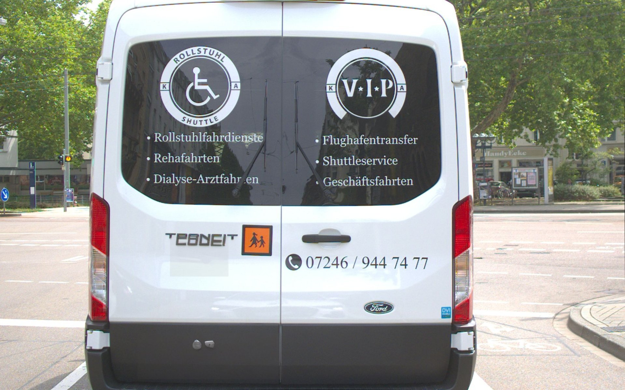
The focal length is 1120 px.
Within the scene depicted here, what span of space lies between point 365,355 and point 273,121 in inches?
46.5

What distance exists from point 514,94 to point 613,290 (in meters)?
52.6

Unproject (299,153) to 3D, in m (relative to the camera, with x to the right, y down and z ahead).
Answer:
(-0.05, -0.17, 5.15)

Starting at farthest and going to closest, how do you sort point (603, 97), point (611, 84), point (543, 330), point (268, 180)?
point (603, 97)
point (611, 84)
point (543, 330)
point (268, 180)

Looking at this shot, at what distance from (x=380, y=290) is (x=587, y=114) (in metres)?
62.9

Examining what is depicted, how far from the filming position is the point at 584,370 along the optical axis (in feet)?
29.6

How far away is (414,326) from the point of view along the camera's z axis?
531 centimetres

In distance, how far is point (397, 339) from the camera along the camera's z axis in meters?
5.28

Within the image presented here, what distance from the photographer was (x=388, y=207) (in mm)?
5315

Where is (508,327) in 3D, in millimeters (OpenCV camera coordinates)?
(2134, 1462, 12007)

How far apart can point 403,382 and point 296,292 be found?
651mm

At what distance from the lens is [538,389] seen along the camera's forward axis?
8289 millimetres

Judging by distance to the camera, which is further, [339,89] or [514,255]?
[514,255]

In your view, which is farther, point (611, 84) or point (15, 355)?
point (611, 84)

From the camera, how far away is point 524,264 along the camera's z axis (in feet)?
65.6

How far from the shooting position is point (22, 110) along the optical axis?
7620 cm

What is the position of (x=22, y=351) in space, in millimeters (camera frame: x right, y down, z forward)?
(-2631, 1456, 10200)

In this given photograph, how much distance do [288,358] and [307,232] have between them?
0.60 m

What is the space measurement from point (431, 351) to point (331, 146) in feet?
3.54

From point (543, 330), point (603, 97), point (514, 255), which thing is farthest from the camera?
point (603, 97)

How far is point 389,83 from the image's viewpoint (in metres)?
5.33

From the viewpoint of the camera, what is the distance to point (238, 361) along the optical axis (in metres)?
5.34
